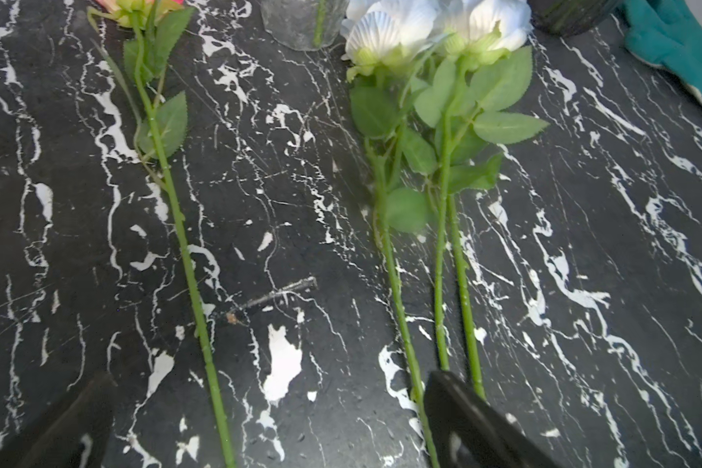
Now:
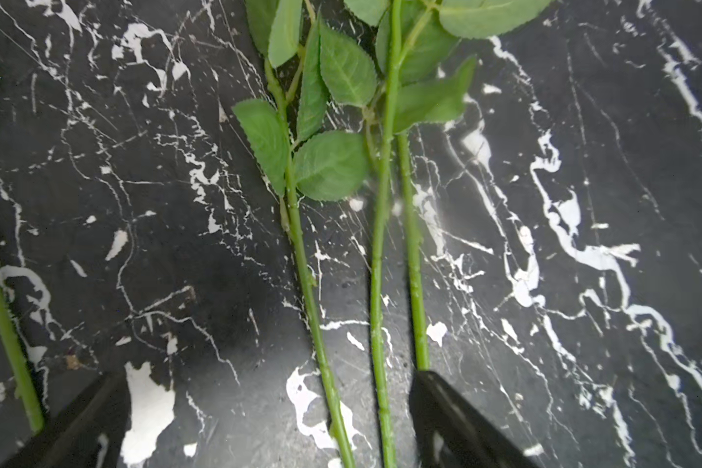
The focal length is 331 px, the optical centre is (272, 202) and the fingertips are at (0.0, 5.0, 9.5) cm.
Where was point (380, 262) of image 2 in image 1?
[440, 279]
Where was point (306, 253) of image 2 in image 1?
[393, 265]
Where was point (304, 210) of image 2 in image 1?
[389, 236]
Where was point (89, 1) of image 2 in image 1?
[253, 86]
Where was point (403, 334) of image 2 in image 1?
[457, 332]
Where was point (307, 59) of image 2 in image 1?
[398, 140]
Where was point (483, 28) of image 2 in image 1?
[501, 138]
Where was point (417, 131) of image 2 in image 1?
[458, 196]
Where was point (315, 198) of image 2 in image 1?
[397, 229]
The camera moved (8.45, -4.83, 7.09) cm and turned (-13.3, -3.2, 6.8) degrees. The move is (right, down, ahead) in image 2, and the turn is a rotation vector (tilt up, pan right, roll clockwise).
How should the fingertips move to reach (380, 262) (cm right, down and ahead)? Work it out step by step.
In image 1: (440, 279)
Lens distortion: small
With the camera's turn undone = (440, 279) rotated by (13.3, 3.2, -6.8) degrees = (464, 181)
Shift in x = 464 - 380 = 84 px
Pixels from centre = 464 - 272 = 192 px
Depth = (focal length * move right - pixels from centre * move ahead) / shift = (331 * 8.45 - 192 * 7.09) / 84 = (2796.95 - 1361.28) / 84 = 1435.67 / 84 = 17.1 cm
Right of the camera ~ 5.6 cm
Down from the camera ~ 2.9 cm
From the fingertips = (right, down, depth) - fingertips = (5.6, 2.9, 17.1) - (0.0, 5.0, 9.5) = (5.6, -2.1, 7.6) cm
Between the fingers? no
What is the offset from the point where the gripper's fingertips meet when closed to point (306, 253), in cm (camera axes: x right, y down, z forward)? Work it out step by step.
In image 1: (393, 265)
Lens distortion: small
With the camera's turn undone = (393, 265) rotated by (13.3, 3.2, -6.8) degrees = (415, 172)
Shift in x = 415 - 306 = 109 px
Pixels from centre = 415 - 272 = 143 px
Depth = (focal length * move right - pixels from centre * move ahead) / shift = (331 * 8.45 - 143 * 7.09) / 109 = (2796.95 - 1013.87) / 109 = 1783.08 / 109 = 16.4 cm
Right of the camera = (x - centre x) * depth / focal length = (306 - 272) * 16.4 / 331 = 1.7 cm
Down from the camera = (y - centre y) * depth / focal length = (253 - 202) * 16.4 / 331 = 2.5 cm
From the fingertips = (right, down, depth) - fingertips = (1.7, 2.5, 16.4) - (0.0, 5.0, 9.5) = (1.7, -2.5, 6.9) cm
Between the fingers? no
